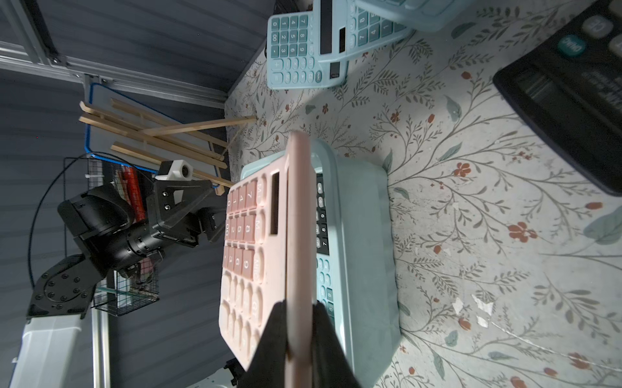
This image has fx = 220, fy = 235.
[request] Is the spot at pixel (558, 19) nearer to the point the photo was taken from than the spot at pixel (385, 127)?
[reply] Yes
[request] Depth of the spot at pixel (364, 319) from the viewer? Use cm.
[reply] 22.8
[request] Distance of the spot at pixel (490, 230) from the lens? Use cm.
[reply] 23.0
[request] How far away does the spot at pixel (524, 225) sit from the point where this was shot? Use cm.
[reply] 21.0
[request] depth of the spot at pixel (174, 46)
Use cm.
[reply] 58.1
